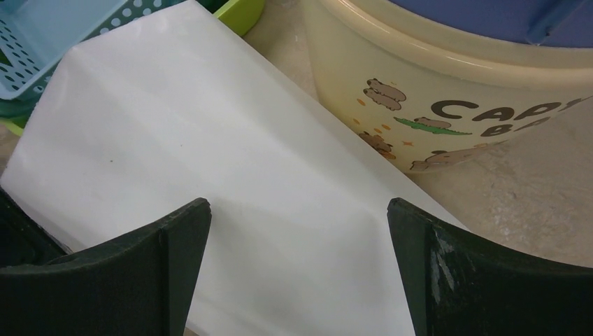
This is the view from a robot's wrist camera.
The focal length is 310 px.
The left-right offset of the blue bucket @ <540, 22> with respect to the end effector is 7.6 cm to the right.
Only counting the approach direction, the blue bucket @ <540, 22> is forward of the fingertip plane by 1.4 cm.
